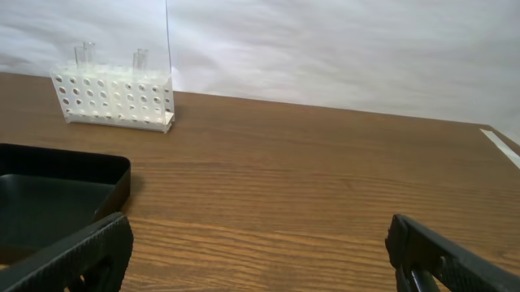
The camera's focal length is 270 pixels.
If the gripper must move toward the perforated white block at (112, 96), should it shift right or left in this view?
left

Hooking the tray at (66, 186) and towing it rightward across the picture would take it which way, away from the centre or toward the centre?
toward the centre

